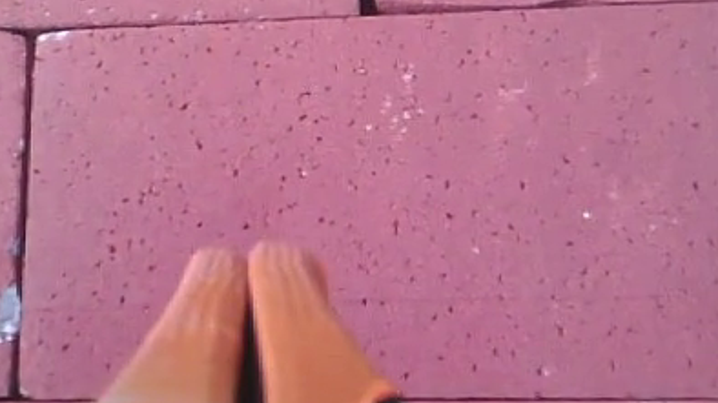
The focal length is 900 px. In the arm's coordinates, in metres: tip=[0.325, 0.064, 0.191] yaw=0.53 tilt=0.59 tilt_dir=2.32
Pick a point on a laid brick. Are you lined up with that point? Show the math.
Laid brick: at (543, 199)
Spot straight below the gripper: (314, 291)
Offset right in the picture ≈ 0.070 m
Offset up in the picture ≈ 0.029 m
Picture right, in the arm's axes = (cos(yaw), sin(yaw)) = (cos(0.53), sin(0.53)) = (0.863, 0.506)
Picture up, in the arm's axes = (-sin(yaw), cos(yaw)) = (-0.506, 0.863)
Move = offset right * picture right + offset up * picture up = 0.070 * (0.863, 0.506) + 0.029 * (-0.506, 0.863) = (0.046, 0.060) m
Goal = tip + move = (0.325, 0.064) + (0.046, 0.060) = (0.371, 0.124) m
Length of the move = sqrt(0.046^2 + 0.060^2) = 0.076 m
Lined up (within 0.02 m)? 0.076 >= 0.02, so no
